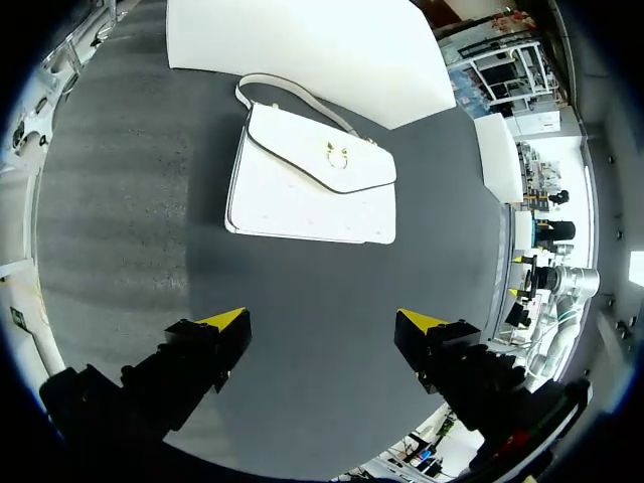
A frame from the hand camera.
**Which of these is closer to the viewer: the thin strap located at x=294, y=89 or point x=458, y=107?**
the thin strap located at x=294, y=89

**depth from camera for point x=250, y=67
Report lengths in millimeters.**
192 mm

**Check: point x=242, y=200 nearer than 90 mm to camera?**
no

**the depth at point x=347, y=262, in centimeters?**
31 cm

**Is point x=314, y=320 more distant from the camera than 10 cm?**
yes

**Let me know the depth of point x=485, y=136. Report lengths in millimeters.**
613 mm

